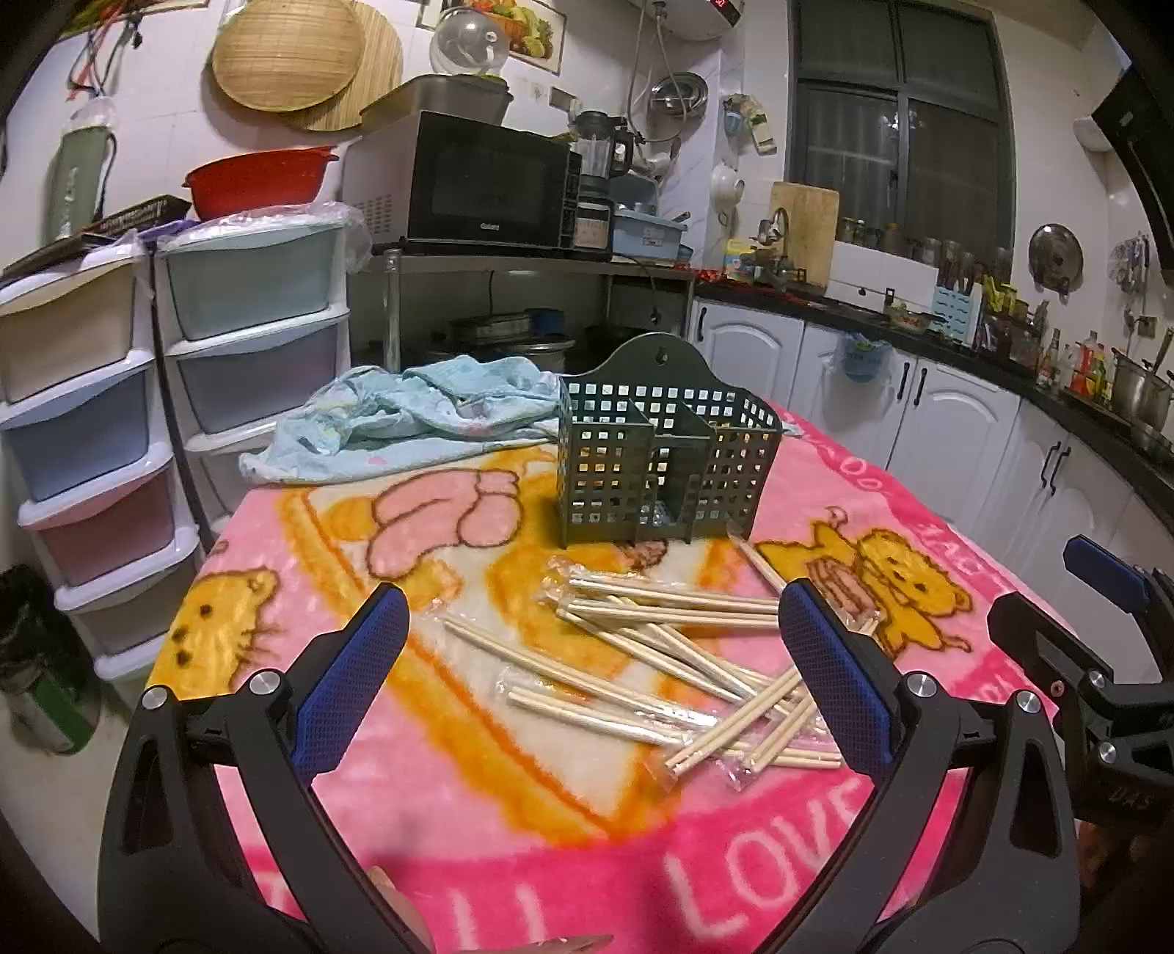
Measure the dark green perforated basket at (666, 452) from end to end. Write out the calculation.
Real size: about 17.6 cm
Edges: (663, 333), (673, 538)
Size in the image = sqrt((673 - 663)^2 + (538 - 333)^2) = 205 px
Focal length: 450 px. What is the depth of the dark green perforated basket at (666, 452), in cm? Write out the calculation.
Depth = focal length * real size / size in the image = 450 * 17.6 / 205 = 38.6 cm
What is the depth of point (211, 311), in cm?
48.0
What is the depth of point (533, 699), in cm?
22.5
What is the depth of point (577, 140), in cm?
89.2
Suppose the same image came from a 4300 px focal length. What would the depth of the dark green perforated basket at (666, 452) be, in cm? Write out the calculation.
Depth = focal length * real size / size in the image = 4300 * 17.6 / 205 = 369.2 cm
